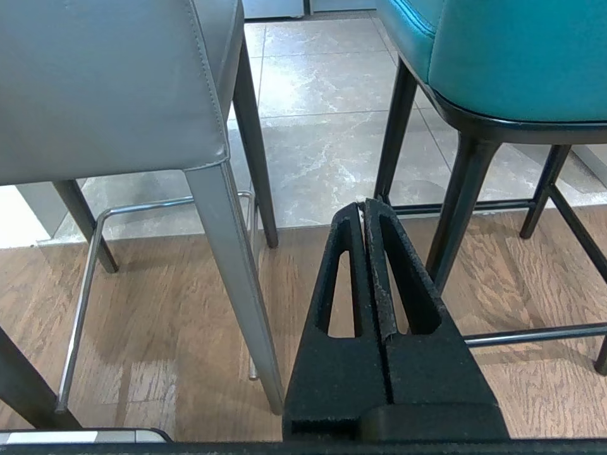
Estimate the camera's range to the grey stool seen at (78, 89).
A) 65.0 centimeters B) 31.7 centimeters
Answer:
B
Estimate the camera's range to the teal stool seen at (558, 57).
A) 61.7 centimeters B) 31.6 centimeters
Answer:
B
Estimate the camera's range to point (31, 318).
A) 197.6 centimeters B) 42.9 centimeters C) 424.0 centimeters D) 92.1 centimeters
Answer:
D
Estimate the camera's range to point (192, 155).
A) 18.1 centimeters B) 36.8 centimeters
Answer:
B
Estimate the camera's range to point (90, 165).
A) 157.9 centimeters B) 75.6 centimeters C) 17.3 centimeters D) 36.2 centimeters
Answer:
D
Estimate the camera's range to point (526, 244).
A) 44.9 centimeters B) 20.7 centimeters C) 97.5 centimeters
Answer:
C
